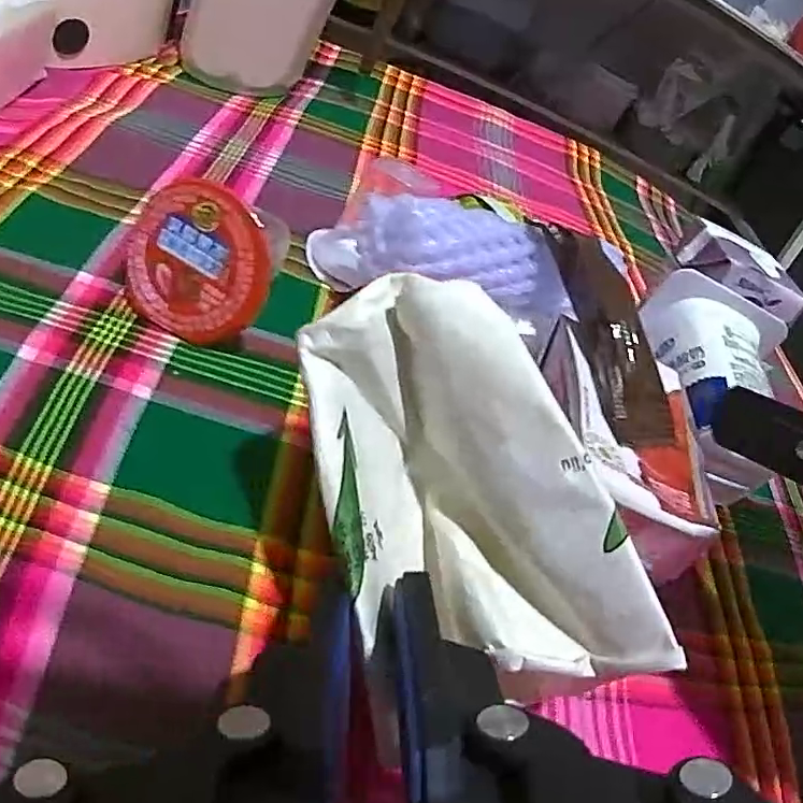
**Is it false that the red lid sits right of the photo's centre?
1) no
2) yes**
2)

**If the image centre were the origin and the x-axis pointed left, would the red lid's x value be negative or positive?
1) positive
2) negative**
1)

